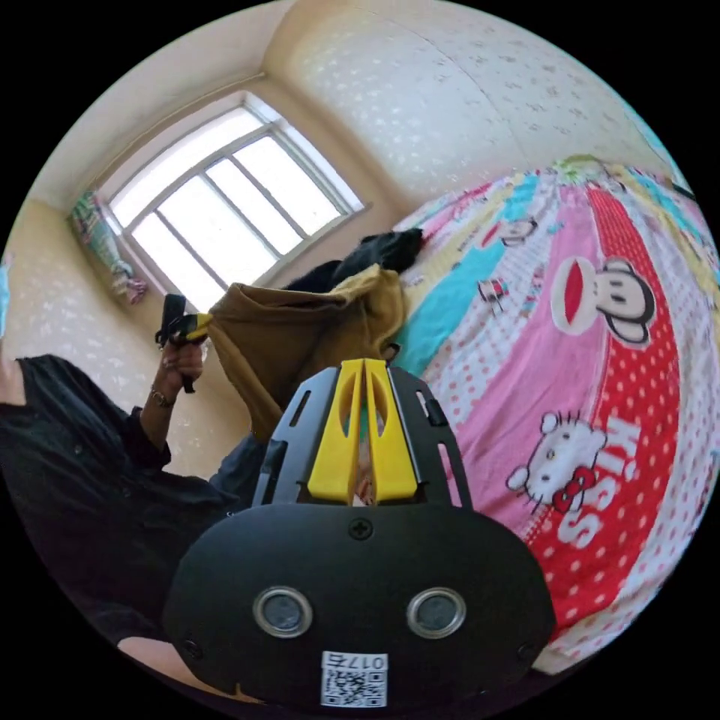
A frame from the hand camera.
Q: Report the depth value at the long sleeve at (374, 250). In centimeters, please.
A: ~69.0 centimeters
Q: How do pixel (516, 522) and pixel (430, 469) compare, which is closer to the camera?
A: pixel (430, 469)
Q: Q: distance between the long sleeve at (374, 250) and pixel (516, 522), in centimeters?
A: ~79.3 centimeters
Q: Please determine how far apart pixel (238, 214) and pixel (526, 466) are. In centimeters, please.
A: ~216.1 centimeters
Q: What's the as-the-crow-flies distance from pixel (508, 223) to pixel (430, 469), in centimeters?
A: ~72.0 centimeters
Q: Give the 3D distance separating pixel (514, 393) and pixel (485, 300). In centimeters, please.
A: ~20.7 centimeters
